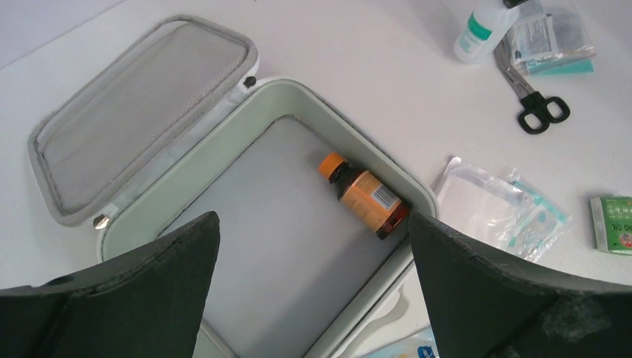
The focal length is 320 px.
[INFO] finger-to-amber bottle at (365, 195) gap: 17.3 cm.
